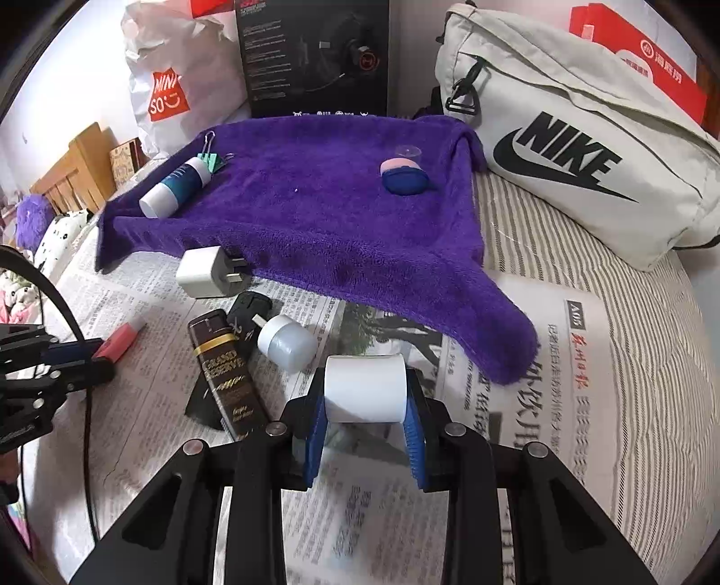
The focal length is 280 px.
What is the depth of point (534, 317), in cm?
14.4
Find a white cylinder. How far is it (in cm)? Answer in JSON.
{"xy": [366, 389], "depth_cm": 10.2}
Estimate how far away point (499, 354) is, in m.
0.119
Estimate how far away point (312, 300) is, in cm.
15.9
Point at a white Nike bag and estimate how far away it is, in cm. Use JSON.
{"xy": [563, 120], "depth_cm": 14.7}
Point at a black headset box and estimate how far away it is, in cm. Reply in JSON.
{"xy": [341, 78], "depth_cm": 26.3}
